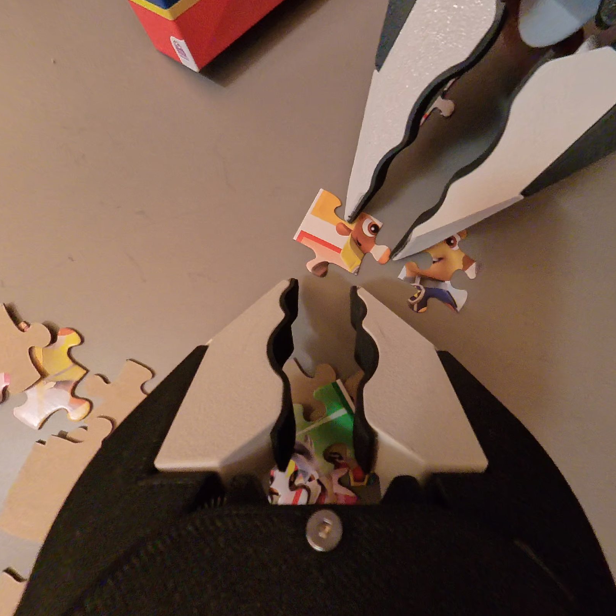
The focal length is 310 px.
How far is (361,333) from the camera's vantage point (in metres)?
0.105

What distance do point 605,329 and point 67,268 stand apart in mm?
291

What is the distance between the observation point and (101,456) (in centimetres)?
6.7

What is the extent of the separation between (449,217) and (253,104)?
0.402 ft

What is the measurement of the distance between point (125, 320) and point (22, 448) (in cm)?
7.1

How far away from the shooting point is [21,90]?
0.167m

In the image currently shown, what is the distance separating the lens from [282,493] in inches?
5.73

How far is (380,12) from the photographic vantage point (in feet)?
0.605

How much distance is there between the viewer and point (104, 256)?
160 millimetres

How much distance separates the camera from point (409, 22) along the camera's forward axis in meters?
0.105

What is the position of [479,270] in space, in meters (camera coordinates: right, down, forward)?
(0.098, -0.021, 0.169)

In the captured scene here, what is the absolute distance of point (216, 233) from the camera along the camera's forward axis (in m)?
0.164

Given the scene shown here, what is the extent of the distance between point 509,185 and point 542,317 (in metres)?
0.096

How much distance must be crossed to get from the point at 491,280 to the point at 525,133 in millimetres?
85

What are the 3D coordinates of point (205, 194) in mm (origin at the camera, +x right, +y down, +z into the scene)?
(-52, -58, 166)

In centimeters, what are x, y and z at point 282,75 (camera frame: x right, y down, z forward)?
(-1.3, -12.7, 17.7)

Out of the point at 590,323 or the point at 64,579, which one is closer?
the point at 64,579

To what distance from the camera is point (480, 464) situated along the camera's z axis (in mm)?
60

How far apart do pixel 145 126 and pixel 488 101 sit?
193 mm

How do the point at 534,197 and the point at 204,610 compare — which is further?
the point at 534,197

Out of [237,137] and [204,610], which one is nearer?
[204,610]
